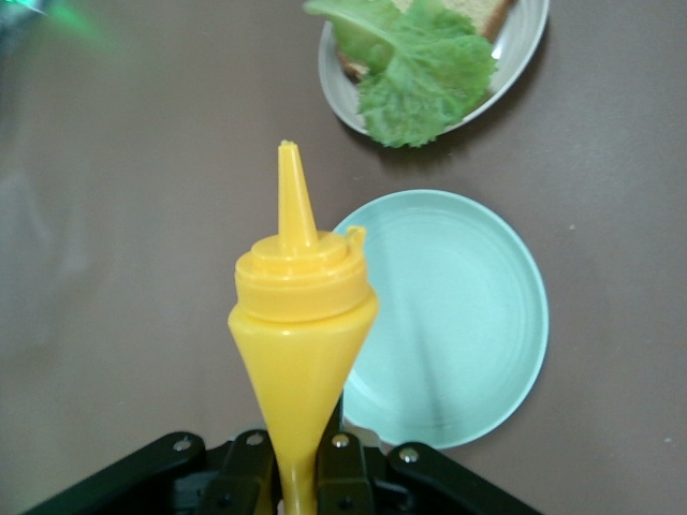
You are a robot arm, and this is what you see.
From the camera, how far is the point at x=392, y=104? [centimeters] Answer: roughly 34.0 centimeters
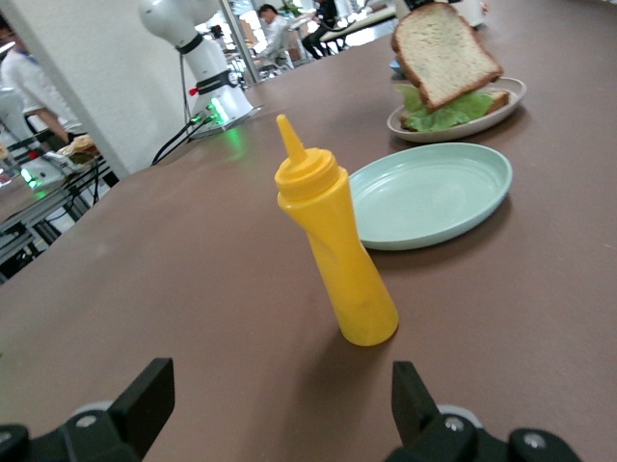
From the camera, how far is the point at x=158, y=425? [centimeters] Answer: roughly 13.5 centimeters
